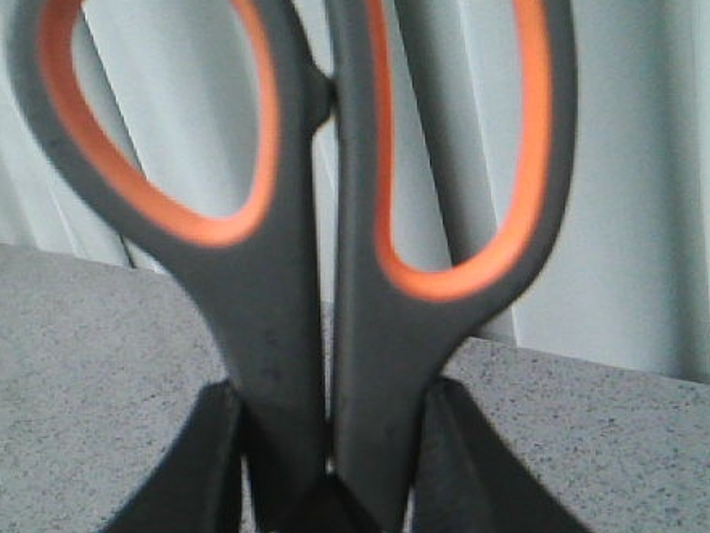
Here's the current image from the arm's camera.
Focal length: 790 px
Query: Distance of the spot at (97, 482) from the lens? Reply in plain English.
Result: Around 48.3 cm.
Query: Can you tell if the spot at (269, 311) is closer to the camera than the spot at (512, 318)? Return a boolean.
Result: true
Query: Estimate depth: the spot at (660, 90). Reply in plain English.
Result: Roughly 41.9 cm from the viewpoint.
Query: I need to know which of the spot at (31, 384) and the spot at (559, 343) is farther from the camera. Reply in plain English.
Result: I think the spot at (31, 384).
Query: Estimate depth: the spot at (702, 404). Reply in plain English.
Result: It's about 44.2 cm away.
